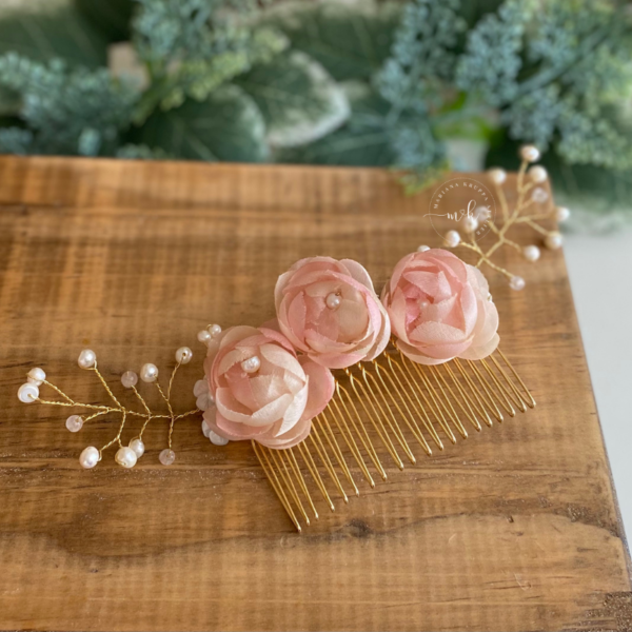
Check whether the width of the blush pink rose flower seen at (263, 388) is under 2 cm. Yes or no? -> no
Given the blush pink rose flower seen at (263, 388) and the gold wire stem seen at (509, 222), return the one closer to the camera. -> blush pink rose flower
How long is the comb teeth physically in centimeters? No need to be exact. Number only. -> 8
